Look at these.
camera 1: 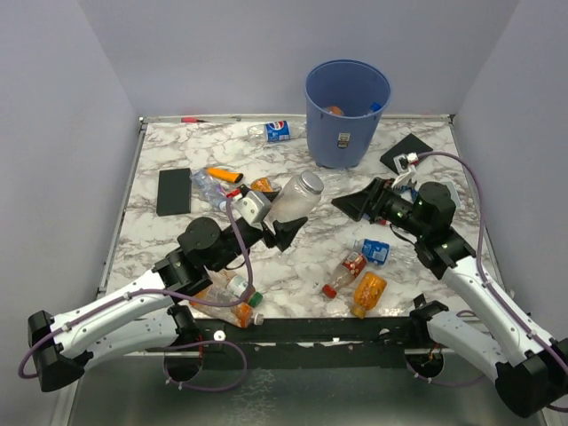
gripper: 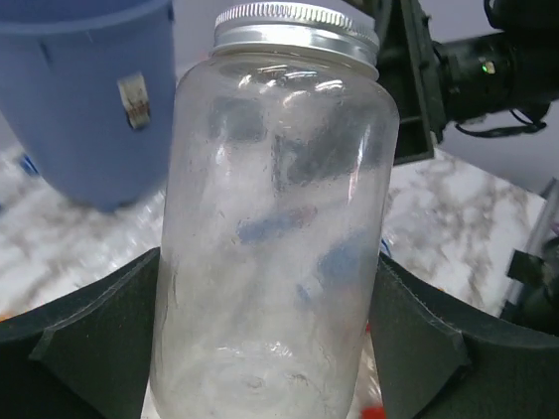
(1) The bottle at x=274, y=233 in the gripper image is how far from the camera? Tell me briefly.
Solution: 10.5 centimetres from the camera.
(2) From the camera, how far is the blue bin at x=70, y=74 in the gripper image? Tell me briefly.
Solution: Approximately 39.1 centimetres.
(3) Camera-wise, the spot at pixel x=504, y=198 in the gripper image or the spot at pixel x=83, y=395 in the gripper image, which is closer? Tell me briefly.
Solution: Closer: the spot at pixel x=83, y=395 in the gripper image
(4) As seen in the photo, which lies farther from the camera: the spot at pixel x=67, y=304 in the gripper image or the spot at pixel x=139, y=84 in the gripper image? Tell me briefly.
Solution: The spot at pixel x=139, y=84 in the gripper image.
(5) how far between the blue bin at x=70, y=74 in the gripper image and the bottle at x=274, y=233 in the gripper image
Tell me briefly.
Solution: Around 38.2 centimetres, point to point.
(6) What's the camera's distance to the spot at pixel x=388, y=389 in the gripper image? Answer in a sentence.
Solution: That's 11.1 centimetres.
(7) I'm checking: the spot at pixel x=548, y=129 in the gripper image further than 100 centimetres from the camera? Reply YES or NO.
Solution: NO
